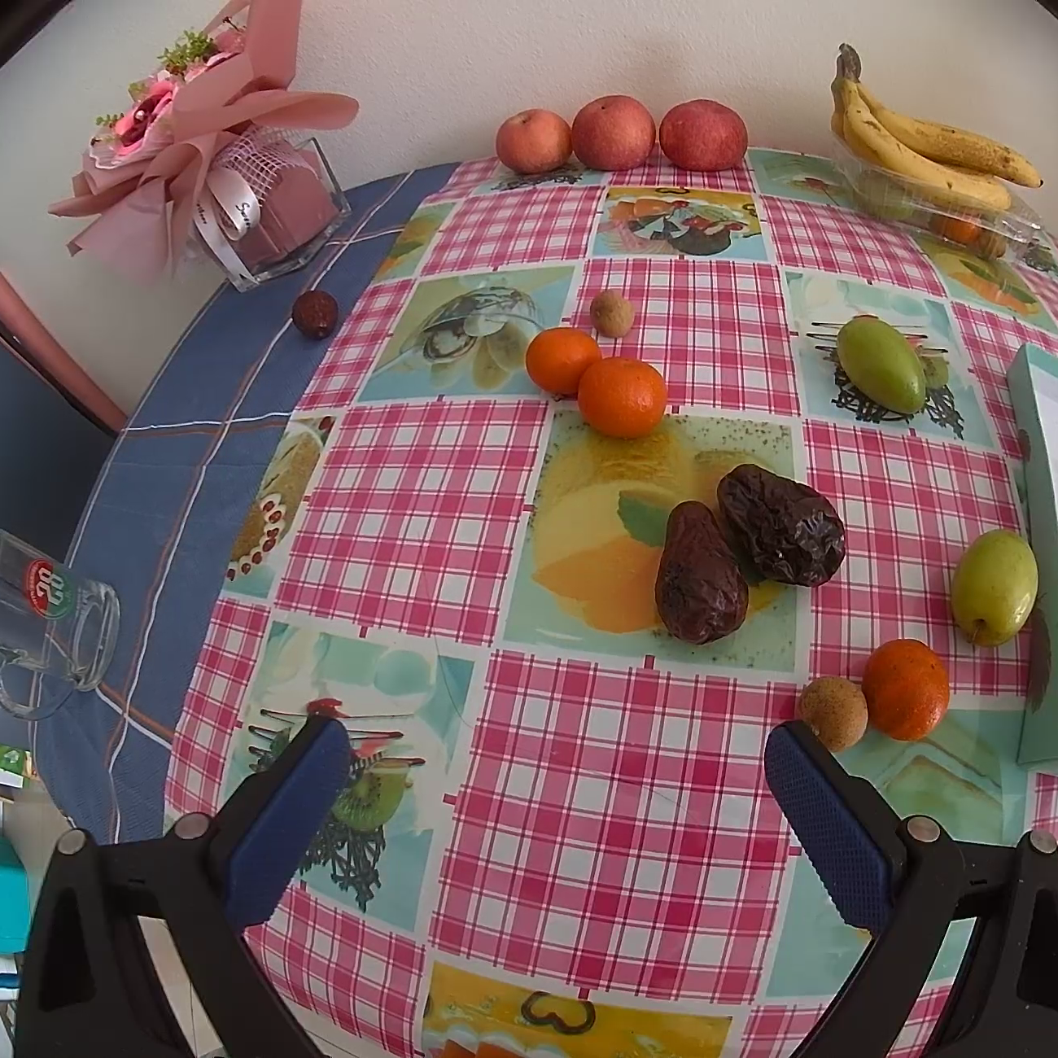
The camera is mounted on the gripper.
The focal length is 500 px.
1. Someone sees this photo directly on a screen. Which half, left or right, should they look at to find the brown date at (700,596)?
right
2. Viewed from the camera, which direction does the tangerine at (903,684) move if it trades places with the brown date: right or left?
left
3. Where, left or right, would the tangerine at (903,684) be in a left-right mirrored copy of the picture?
left
